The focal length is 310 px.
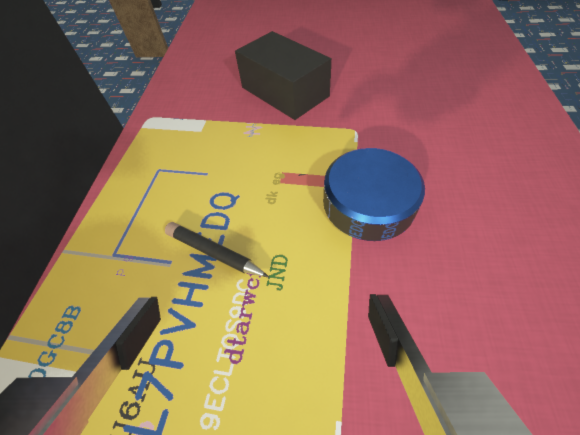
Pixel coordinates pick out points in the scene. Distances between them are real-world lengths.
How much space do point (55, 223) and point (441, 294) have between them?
805 millimetres

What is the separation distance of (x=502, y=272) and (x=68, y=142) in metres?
0.882

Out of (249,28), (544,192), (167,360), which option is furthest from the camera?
(249,28)

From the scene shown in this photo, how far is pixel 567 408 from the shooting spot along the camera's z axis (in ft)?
0.647

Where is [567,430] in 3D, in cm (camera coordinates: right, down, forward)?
(17.0, 13.0, 19.1)

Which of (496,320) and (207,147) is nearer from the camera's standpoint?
(496,320)

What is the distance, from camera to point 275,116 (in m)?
0.375

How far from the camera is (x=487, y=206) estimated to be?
0.285m

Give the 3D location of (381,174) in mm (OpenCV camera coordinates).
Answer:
(79, -37, 267)

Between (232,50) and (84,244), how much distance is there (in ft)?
1.134

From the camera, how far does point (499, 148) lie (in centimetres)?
32.4

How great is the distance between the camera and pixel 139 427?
0.205 m

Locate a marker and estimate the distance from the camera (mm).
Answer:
[213, 249], 262 mm

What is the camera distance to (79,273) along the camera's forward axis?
0.889 ft

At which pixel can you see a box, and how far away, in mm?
(284, 73), 336 mm

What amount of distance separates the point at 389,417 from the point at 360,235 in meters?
0.129

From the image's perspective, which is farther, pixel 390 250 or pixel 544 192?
pixel 544 192

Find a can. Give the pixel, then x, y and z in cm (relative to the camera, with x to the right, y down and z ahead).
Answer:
[372,194], at (6.8, -1.9, 25.6)

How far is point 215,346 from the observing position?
0.756 ft

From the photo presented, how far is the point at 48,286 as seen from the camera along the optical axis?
26.6cm
